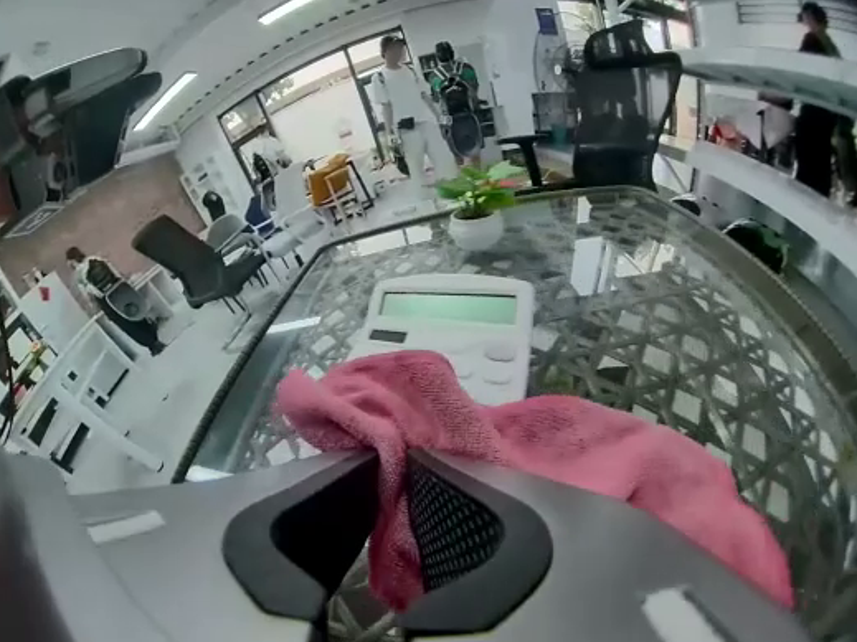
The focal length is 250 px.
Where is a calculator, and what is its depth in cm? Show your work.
Pixel: (453, 327)
Endpoints: (363, 326), (531, 344)
Apparent span = √((531 − 363)² + (344 − 326)²) = 169 px
Physical span ≈ 11.9 cm
Distance from the camera = focal length × physical span / apparent span = 250 × 11.9 / 169 = 17.6 cm
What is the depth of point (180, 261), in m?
1.163
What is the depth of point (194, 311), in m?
2.675
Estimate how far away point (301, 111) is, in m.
3.232
